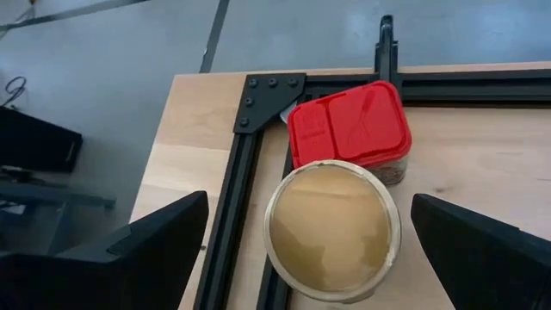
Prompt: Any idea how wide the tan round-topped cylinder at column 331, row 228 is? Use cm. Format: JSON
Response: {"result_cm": 5.9}

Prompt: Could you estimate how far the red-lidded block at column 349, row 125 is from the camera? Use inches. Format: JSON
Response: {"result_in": 6.2}

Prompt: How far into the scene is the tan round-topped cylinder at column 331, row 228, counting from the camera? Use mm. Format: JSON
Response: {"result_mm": 120}

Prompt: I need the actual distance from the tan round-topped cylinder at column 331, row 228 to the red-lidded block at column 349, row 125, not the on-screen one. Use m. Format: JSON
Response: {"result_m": 0.064}

